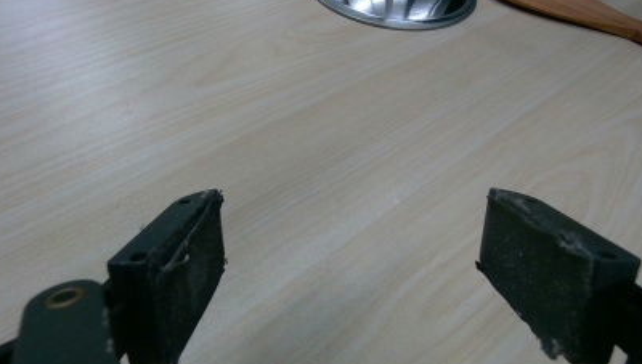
A string stretched from the spatula @ (x=596, y=10) to the spot at (x=231, y=129) would measure 0.333 meters.
From where the picture was taken, the spot at (x=360, y=190) is about 0.173 meters away.
Of the spatula @ (x=596, y=10) and the spot at (x=231, y=129), the shallower in depth is the spot at (x=231, y=129).
Looking through the camera, the spot at (x=333, y=350) is about 0.128 meters away.
Relative to the camera, the spot at (x=474, y=92) sits at a depth of 0.228 meters.
Looking at the spot at (x=366, y=339) and the spot at (x=73, y=100), what sits nearer the lens is the spot at (x=366, y=339).
